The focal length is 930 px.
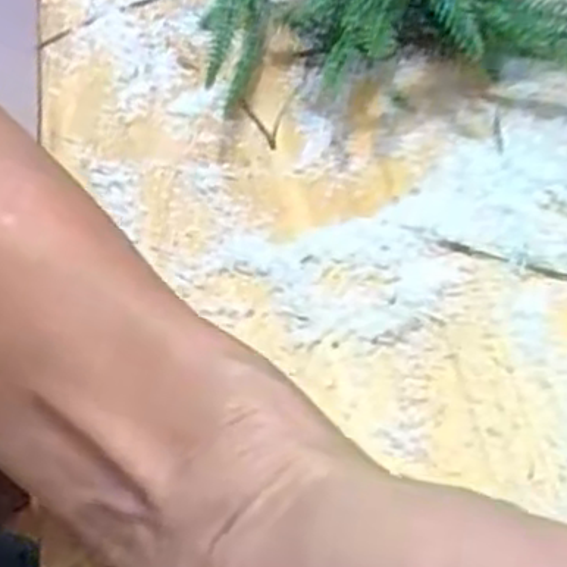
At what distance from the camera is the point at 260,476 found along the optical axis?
15.7cm

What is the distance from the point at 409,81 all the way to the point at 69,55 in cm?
13.2

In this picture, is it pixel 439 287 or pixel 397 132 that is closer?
pixel 439 287

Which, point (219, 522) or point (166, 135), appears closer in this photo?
point (219, 522)

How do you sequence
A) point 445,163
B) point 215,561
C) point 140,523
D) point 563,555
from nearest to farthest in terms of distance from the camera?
point 563,555, point 215,561, point 140,523, point 445,163

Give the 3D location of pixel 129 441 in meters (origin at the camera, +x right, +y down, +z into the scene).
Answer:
(-0.029, 0.030, 0.179)

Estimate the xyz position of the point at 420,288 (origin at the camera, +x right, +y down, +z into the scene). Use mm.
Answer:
(42, 1, 286)

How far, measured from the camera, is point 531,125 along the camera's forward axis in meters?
0.332

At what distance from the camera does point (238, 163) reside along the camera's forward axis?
32.1 centimetres

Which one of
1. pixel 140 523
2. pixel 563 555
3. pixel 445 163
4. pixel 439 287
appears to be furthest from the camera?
pixel 445 163

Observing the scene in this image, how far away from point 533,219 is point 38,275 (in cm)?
16.6

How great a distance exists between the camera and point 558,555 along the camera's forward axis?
0.376 ft

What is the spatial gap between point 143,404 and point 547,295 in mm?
152

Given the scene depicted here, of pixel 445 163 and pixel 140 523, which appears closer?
pixel 140 523

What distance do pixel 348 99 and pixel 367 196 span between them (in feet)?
0.157

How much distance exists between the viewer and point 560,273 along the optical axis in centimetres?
29.1

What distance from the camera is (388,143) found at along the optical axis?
1.073 ft

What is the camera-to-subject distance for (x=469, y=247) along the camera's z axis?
29.5cm

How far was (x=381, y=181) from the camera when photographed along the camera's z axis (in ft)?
1.035

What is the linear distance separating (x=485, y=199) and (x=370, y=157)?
42 mm

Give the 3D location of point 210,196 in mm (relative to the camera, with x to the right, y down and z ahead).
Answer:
(-24, -29, 311)

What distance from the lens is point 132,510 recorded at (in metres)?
0.184

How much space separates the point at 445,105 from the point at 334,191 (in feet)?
0.197
